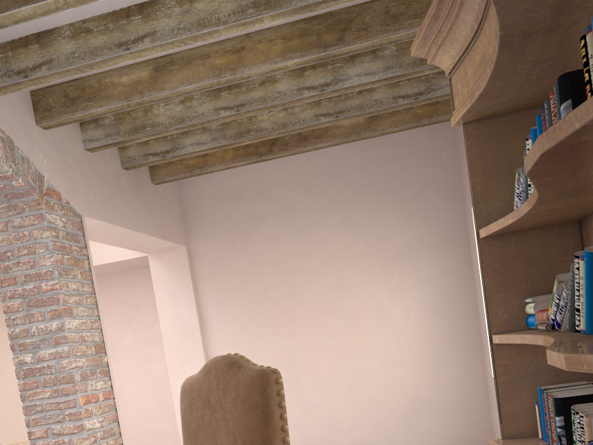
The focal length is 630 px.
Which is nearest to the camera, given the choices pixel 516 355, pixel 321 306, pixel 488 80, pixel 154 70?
pixel 488 80

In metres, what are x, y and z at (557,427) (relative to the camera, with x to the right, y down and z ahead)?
(0.60, 0.45, 1.37)

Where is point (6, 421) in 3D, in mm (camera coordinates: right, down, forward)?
(-3372, 2240, 6954)

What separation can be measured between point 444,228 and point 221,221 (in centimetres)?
202

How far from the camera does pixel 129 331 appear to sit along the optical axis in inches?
268

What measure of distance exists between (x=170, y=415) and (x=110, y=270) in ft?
5.44

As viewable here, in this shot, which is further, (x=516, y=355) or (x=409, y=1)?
(x=409, y=1)

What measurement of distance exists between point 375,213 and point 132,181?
6.83 ft

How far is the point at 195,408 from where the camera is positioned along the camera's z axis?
1.87 m

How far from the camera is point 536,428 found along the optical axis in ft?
5.37

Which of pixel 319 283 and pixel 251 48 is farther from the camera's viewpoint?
pixel 319 283

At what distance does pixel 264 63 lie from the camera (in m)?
3.74

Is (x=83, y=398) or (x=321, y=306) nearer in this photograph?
(x=83, y=398)

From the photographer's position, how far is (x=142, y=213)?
17.0ft

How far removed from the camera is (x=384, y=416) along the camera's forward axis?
5492 mm

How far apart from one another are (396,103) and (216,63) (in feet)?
4.66

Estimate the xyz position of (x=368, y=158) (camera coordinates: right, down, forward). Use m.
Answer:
(0.63, -0.53, 5.86)

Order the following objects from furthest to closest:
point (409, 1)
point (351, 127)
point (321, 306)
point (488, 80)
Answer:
point (321, 306) → point (351, 127) → point (409, 1) → point (488, 80)

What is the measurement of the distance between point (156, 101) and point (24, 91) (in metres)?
0.76

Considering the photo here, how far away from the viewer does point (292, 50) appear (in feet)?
12.2

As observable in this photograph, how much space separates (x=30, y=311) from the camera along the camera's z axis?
3.75 m

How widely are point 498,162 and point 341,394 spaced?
419cm

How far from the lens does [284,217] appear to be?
5.93 metres
